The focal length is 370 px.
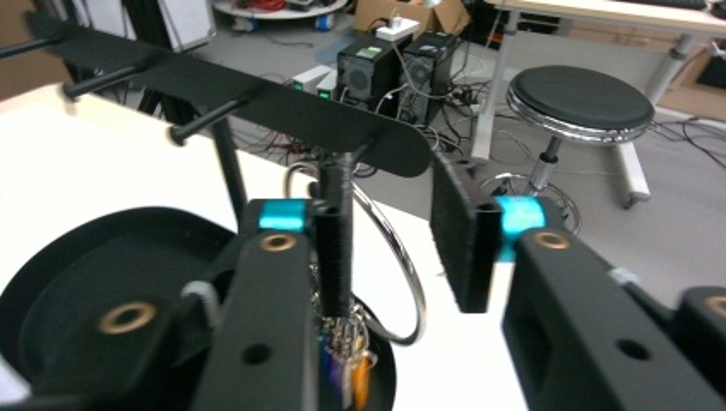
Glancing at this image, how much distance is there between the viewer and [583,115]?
791 millimetres

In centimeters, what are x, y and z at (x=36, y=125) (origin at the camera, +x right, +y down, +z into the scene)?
(-42.1, -10.2, 47.7)

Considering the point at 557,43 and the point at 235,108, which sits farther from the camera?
the point at 557,43

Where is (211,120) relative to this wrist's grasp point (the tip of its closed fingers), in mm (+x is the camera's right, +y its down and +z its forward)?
(-73, -42, 45)

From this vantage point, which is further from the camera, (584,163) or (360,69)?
(584,163)

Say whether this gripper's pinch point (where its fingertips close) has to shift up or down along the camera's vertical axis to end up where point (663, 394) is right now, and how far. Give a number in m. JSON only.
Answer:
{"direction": "down", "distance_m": 0.016}

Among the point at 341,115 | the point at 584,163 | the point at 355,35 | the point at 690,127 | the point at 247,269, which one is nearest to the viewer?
the point at 247,269

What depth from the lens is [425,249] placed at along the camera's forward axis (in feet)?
1.15

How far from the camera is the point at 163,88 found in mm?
191

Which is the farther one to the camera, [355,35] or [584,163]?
[355,35]

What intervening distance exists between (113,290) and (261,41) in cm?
242.0

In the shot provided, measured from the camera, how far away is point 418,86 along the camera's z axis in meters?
1.57

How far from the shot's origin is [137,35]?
1.18 metres

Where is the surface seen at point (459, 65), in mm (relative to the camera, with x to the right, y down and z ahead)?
(571, -819, 2187)

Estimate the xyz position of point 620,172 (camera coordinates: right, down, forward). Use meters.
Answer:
(1.064, -0.135, 1.525)

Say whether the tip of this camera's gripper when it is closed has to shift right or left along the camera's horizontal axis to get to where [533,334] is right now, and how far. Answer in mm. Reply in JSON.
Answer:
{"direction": "right", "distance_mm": 25}

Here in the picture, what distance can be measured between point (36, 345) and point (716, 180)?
2100 mm

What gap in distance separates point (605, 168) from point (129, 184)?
170.9 centimetres

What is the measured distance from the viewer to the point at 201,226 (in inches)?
12.87

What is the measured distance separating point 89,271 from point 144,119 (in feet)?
0.93

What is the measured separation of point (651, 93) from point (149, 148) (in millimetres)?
1683

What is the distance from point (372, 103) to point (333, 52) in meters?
0.98

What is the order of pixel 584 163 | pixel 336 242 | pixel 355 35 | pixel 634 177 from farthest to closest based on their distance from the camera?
1. pixel 355 35
2. pixel 584 163
3. pixel 634 177
4. pixel 336 242

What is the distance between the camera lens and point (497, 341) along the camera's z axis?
0.919ft

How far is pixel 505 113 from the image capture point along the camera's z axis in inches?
73.27

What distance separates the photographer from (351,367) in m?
0.21

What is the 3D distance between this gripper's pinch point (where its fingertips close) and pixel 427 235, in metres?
0.26
